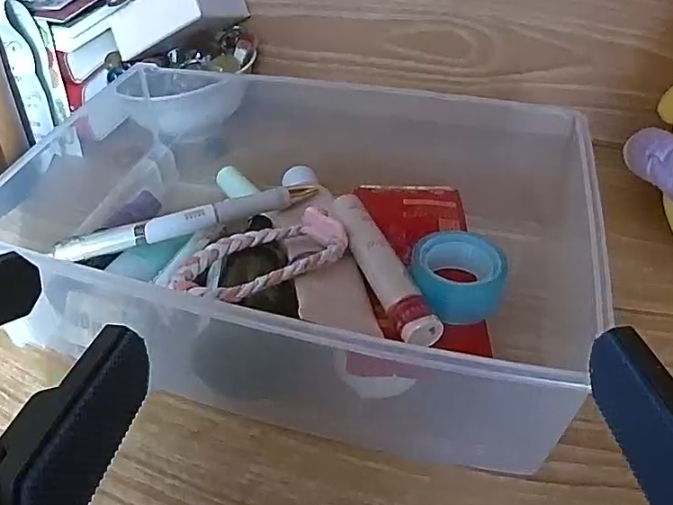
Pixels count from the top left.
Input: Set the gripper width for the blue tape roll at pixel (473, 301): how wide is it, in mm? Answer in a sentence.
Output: The width of the blue tape roll at pixel (473, 301) is 37 millimetres.
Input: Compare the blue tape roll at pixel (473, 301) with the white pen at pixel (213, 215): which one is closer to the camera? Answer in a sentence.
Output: In the comparison between the blue tape roll at pixel (473, 301) and the white pen at pixel (213, 215), the closer to the camera is the blue tape roll.
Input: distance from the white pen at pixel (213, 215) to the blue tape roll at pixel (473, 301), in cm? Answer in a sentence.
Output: The 3D distance between the white pen at pixel (213, 215) and the blue tape roll at pixel (473, 301) comes to 13.0 centimetres.
